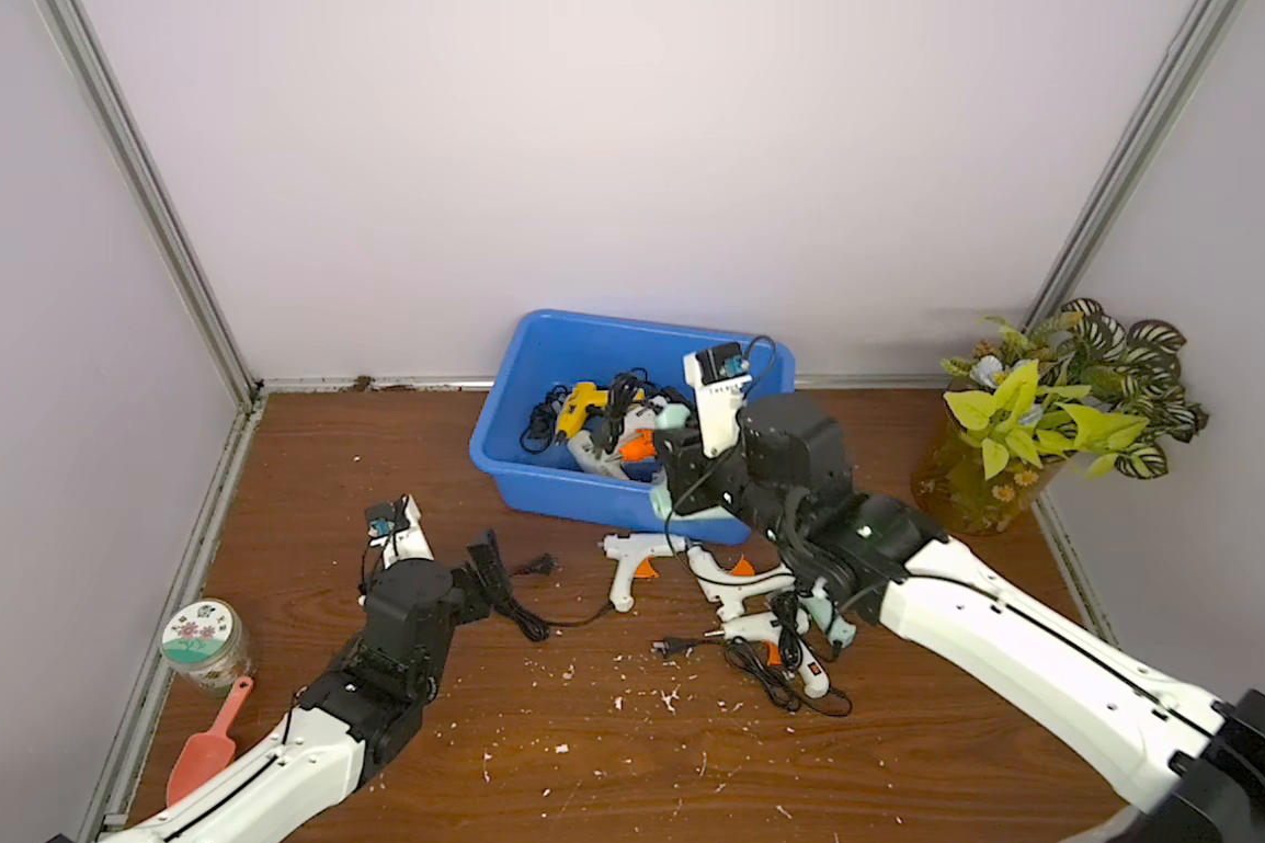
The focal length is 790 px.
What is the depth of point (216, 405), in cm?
124.6
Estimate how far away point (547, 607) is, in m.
1.005
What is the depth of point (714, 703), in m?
0.918
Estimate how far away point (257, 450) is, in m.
1.190
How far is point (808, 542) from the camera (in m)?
0.572
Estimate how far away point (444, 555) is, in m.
0.755
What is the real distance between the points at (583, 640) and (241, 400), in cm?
69.5
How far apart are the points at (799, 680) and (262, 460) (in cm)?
80.7
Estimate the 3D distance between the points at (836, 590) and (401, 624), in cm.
32.5
